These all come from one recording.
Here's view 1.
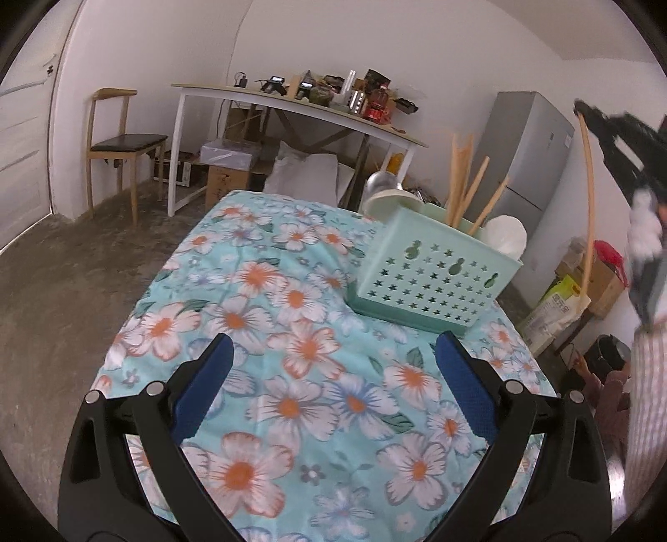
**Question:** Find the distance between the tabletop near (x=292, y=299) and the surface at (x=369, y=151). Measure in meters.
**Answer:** 2.11 metres or so.

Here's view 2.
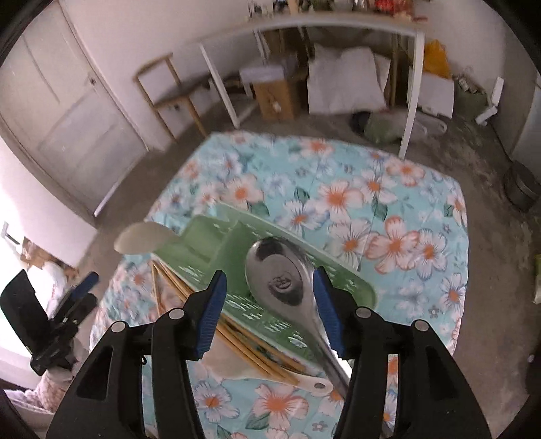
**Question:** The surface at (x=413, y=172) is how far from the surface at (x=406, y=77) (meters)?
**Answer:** Just about 1.38 metres.

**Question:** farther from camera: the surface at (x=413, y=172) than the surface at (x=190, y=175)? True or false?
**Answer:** False.

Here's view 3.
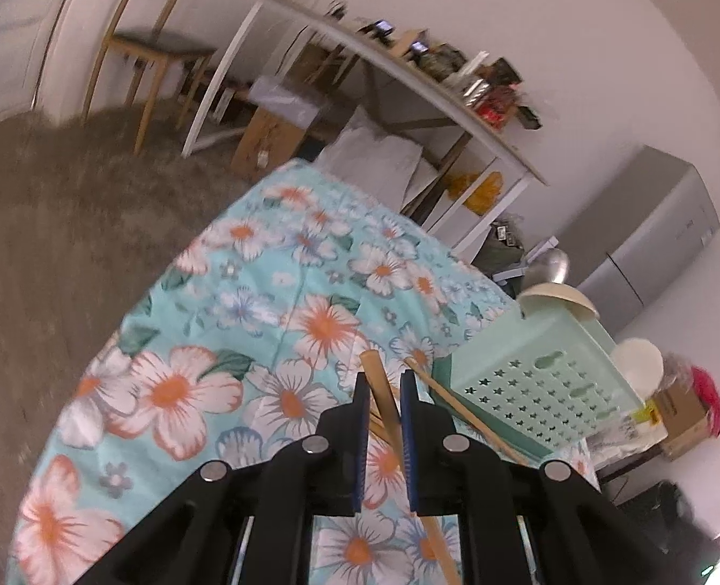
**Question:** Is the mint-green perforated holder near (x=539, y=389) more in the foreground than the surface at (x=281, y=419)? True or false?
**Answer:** False.

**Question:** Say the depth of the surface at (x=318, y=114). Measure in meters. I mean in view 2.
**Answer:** It's 1.23 metres away.

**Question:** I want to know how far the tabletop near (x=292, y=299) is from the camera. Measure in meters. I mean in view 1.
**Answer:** The camera is 0.27 metres from the tabletop near (x=292, y=299).

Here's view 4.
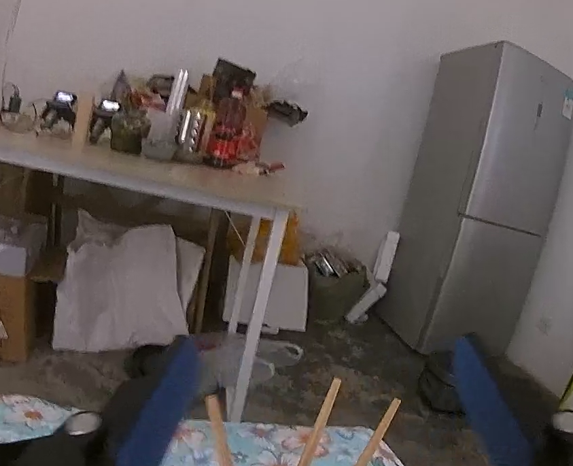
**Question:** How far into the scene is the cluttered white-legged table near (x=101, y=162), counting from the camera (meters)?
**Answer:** The camera is 0.93 metres from the cluttered white-legged table near (x=101, y=162).

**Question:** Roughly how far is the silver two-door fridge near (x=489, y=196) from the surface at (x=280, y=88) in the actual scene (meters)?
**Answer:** About 1.19 metres, straight-line.

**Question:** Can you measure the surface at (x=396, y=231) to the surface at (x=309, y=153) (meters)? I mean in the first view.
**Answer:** 1.51 metres or so.

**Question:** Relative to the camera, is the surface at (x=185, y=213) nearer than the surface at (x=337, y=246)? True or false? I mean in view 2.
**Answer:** False.

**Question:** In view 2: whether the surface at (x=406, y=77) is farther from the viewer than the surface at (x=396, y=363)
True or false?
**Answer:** True.

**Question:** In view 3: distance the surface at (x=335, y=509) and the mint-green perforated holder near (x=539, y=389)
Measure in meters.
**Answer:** Somewhere around 0.24 metres.

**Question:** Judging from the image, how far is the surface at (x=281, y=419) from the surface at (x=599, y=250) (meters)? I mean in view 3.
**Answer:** That's roughly 2.15 metres.

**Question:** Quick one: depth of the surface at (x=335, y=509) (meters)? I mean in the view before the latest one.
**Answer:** Roughly 0.06 metres.

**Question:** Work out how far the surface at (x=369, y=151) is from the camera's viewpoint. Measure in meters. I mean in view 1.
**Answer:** The camera is 2.07 metres from the surface at (x=369, y=151).

